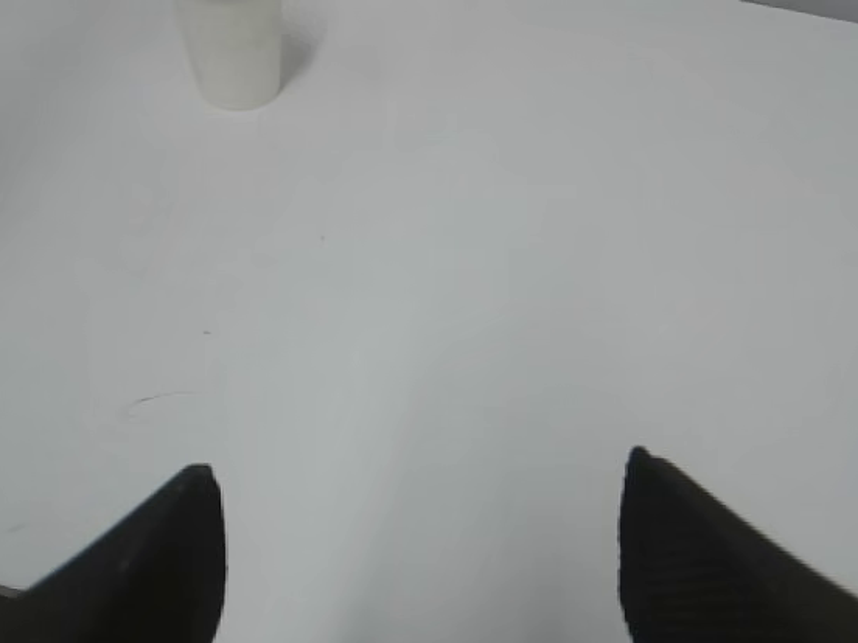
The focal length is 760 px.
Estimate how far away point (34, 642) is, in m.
0.074
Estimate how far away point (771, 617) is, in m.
0.076
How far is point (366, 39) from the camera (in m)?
0.572
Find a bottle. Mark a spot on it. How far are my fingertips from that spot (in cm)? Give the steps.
Where the fingertips would meet: at (423, 504), depth ≈ 12.1 cm
Bottle: at (232, 34), depth ≈ 44.6 cm
Forward = object depth - fingertip depth = 44.6 - 12.1 = 32.5 cm
Right of the fingertips ≈ -11.4 cm
Down from the fingertips ≈ -20.6 cm
Distance = √(forward² + right² + down²) = √(32.5² + (-11.4)² + (-20.6)²) = 40.1 cm
